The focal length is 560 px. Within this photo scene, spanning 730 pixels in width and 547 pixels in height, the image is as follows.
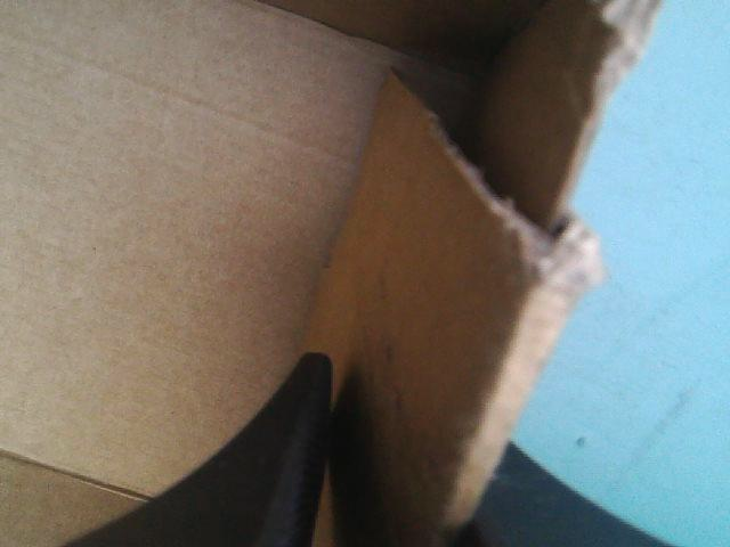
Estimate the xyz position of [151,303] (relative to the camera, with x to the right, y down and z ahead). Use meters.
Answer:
(-0.073, 0.020, 0.195)

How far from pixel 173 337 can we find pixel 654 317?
167 mm

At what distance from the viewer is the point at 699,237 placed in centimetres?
19.2

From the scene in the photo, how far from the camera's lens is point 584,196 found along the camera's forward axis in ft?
0.63

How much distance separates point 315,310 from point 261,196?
42 mm

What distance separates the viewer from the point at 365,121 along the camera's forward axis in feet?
0.60

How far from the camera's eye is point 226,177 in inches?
7.35

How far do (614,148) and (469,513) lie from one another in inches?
6.12

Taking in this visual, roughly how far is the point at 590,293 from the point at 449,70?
9.0 cm

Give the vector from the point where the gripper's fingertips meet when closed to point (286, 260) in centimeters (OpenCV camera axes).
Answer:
(-2.8, -2.8, 6.9)

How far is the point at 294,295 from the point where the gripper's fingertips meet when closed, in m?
0.08

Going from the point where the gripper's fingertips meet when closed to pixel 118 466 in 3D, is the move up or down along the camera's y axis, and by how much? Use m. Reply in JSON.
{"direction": "down", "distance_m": 0.047}

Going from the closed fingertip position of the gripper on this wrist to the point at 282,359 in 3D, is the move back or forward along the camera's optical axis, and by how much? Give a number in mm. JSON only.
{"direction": "forward", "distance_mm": 75}

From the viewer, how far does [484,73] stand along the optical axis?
173 millimetres

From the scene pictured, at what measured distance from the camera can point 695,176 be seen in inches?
7.46

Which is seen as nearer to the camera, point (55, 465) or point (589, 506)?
point (589, 506)

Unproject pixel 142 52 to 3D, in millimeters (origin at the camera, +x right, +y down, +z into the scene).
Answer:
(-71, -62, 181)

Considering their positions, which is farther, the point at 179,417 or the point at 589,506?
the point at 179,417

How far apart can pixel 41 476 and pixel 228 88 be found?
0.15 meters

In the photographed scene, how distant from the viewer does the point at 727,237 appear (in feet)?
0.63

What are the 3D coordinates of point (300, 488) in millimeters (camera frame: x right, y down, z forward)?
(-9, 34, 80)

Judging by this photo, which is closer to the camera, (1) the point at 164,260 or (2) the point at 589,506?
(2) the point at 589,506

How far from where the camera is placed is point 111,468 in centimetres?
20.4

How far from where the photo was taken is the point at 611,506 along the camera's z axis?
0.684 ft

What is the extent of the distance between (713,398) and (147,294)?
0.20 m
